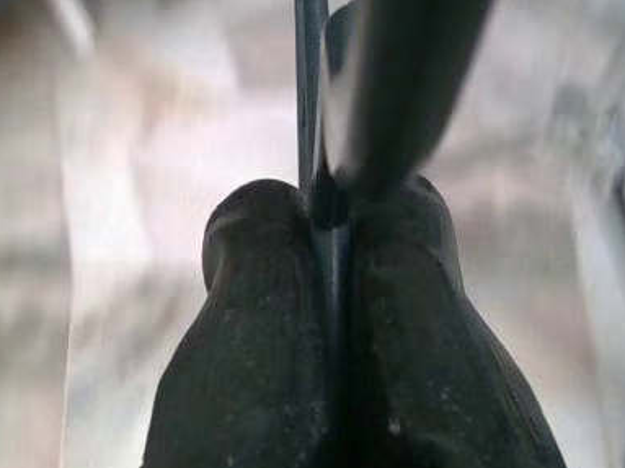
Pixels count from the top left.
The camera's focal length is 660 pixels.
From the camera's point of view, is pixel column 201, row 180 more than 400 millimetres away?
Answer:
yes
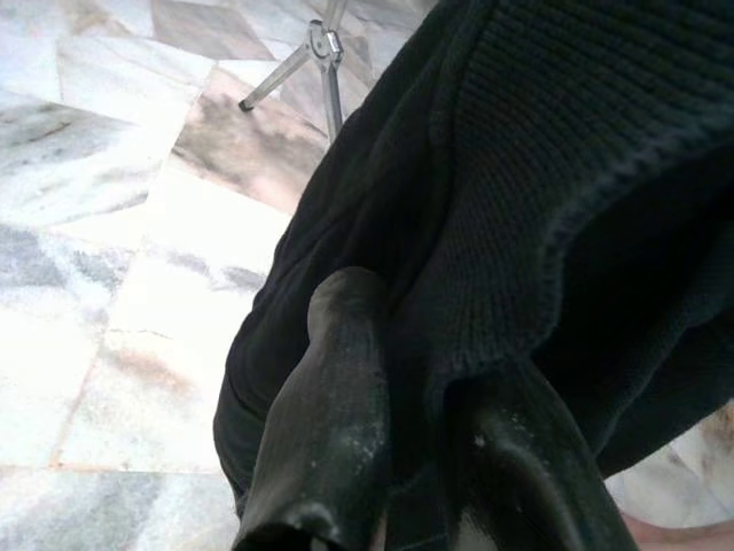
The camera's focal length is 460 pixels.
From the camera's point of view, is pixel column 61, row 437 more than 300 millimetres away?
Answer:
yes
